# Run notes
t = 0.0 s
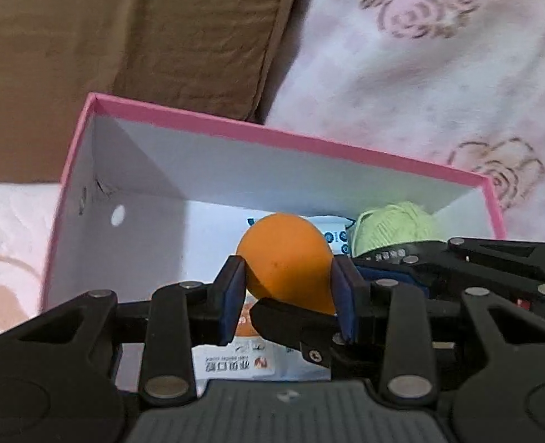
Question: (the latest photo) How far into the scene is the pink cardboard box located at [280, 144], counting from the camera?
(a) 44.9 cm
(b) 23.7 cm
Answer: b

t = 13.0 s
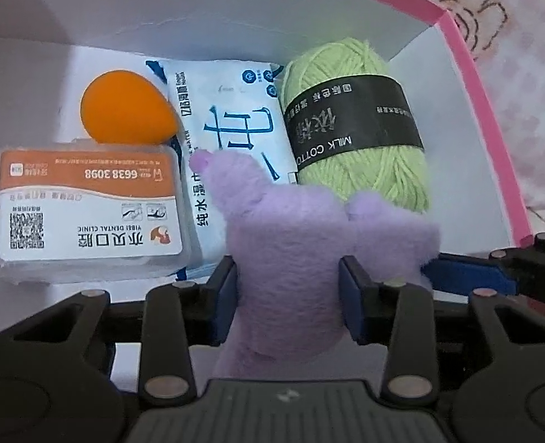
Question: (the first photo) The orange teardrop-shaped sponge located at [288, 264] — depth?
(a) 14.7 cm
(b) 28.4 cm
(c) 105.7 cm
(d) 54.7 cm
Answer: a

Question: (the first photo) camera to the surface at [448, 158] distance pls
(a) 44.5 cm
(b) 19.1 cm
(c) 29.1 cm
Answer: c

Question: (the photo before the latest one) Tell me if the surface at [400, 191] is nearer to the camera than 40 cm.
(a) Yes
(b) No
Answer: a

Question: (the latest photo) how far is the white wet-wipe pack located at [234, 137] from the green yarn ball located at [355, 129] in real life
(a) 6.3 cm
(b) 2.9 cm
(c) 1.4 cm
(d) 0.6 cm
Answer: a

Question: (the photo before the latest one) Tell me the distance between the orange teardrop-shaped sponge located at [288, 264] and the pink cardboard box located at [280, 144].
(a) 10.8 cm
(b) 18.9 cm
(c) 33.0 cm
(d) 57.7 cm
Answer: a

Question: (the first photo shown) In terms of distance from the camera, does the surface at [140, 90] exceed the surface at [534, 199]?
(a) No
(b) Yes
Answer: a

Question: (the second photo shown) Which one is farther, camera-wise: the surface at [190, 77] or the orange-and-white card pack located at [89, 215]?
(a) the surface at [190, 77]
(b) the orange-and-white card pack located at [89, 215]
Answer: a

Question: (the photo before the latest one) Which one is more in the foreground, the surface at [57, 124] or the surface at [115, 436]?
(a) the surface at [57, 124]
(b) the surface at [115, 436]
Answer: b

